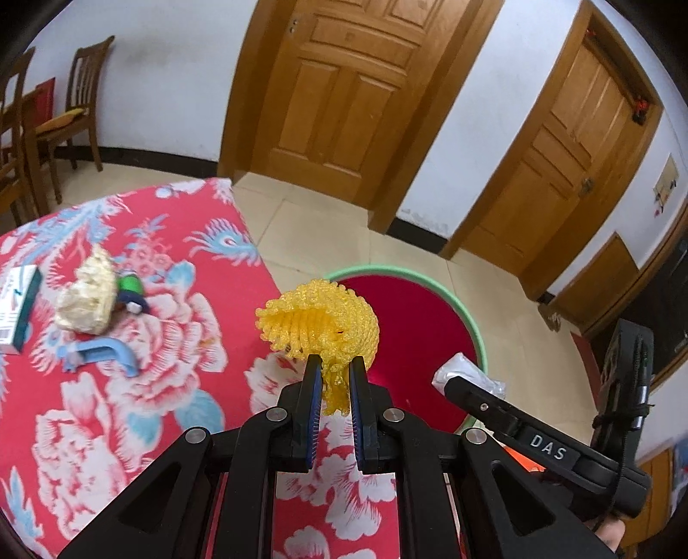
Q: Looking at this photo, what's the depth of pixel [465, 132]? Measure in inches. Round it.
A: 37
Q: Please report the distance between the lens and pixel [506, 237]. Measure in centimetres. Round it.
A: 151
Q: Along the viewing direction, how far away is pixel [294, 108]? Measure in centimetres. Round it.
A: 114
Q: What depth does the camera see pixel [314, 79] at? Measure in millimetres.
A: 1011
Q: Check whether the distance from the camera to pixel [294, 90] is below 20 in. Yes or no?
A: no
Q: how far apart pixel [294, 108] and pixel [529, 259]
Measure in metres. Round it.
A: 1.87
